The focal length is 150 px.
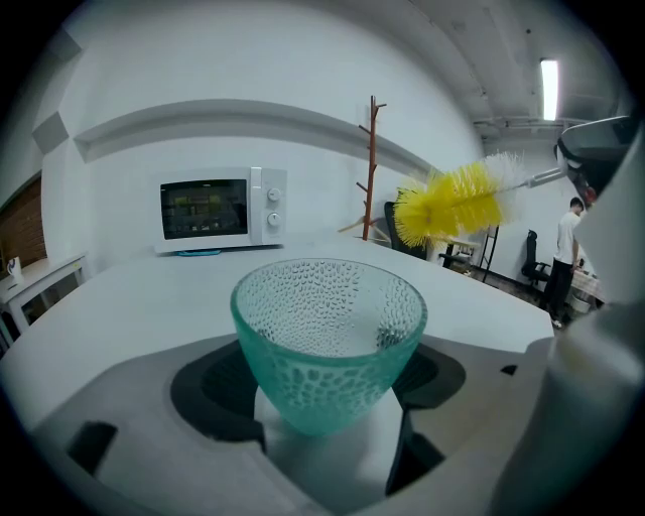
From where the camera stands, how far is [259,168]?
0.385 metres

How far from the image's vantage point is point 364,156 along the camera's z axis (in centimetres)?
104.8

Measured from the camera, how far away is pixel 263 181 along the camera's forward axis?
0.401 metres

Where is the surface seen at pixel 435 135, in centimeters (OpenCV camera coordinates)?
(117.3, -125.7, 112.1)

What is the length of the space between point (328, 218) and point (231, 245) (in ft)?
2.464

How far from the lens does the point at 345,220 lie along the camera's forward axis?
3.699 ft

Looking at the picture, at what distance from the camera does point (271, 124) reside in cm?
72.7

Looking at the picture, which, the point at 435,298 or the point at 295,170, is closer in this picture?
the point at 435,298

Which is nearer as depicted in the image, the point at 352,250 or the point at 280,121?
the point at 352,250

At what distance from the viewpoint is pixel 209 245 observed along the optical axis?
1.286 feet

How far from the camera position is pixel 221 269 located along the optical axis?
306 mm

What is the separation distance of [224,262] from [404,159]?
158.9 centimetres

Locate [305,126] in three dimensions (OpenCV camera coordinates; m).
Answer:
(-0.117, -0.842, 0.812)

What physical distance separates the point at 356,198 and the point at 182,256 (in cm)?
110.7

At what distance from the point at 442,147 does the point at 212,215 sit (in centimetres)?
214.4

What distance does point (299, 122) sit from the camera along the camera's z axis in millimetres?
786

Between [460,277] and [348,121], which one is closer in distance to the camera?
[460,277]

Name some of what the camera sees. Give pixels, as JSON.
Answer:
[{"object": "dimpled teal glass cup", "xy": [328, 339]}]
